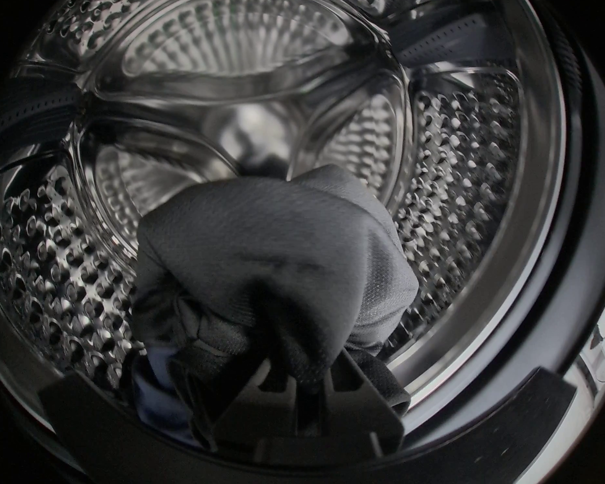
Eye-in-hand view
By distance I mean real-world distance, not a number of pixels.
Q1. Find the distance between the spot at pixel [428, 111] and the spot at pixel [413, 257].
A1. Straight line: 240 millimeters.

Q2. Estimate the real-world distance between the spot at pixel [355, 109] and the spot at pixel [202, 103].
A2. About 191 millimeters, straight-line.

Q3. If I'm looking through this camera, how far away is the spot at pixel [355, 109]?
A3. 191 millimeters from the camera.

